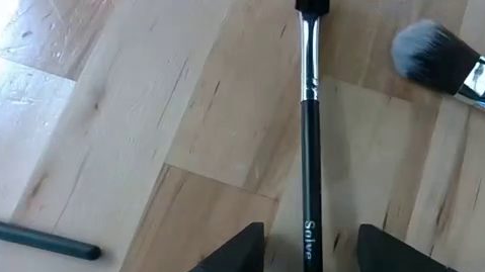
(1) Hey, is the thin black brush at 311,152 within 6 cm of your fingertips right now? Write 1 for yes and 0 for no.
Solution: 1
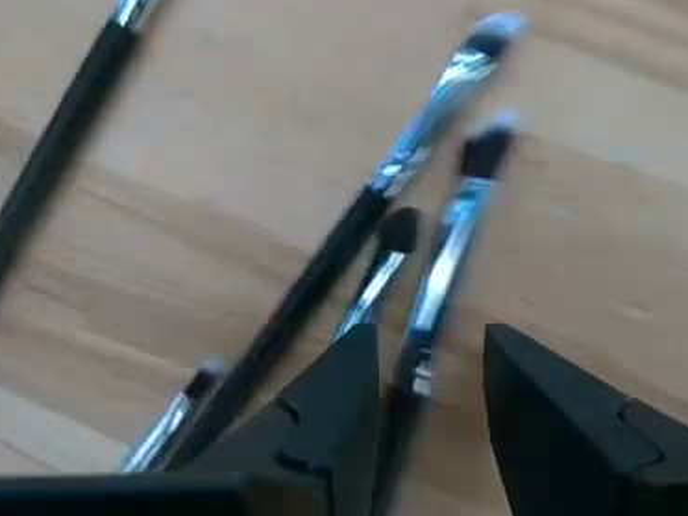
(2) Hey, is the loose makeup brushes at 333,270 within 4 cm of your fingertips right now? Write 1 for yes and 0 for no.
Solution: 1
